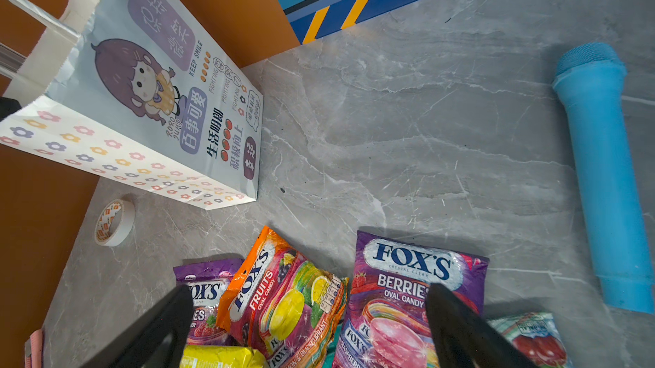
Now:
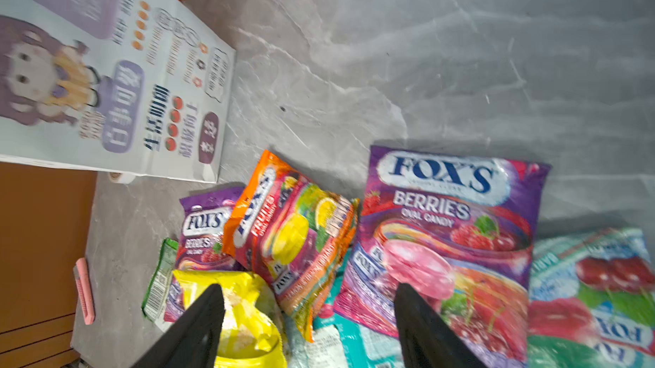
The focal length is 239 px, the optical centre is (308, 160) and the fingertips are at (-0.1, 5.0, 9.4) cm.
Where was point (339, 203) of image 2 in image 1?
[332, 281]
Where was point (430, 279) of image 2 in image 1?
[408, 354]
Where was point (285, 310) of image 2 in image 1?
out of view
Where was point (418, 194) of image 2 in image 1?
[396, 278]
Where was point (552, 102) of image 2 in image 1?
[486, 210]
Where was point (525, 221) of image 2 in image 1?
[474, 304]
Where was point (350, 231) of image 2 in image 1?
[341, 308]
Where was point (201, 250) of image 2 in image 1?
[194, 323]
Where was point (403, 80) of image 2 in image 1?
[381, 180]
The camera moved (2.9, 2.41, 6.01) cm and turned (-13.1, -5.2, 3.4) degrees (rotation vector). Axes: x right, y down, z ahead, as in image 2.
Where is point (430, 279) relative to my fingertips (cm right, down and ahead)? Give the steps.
In image 1: (408, 354)
Lens distortion: small
Corrected for the turn = (408, 354) rotated by (13.1, 5.2, -3.4) degrees = (427, 276)
Shift in x = 427 − 430 = -3 px, too small to triangulate
Depth by eye ≈ 17.9 cm
Right of the camera ≈ 9.2 cm
Down from the camera ≈ 8.4 cm
From the fingertips = (right, down, depth) − fingertips = (9.2, 8.4, 17.9) − (-0.1, 5.0, 9.4) = (9.3, 3.4, 8.5) cm
Would the fingertips close on that exact spot? no
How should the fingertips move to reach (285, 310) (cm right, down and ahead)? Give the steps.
In image 1: out of view, so can't triangulate
Depth by eye ≈ 23.4 cm
Right of the camera ≈ -2.2 cm
Down from the camera ≈ 13.8 cm
From the fingertips = (right, down, depth) − fingertips = (-2.2, 13.8, 23.4) − (-0.1, 5.0, 9.4) = (-2.1, 8.8, 14.0) cm
Would the fingertips close on that exact spot? no
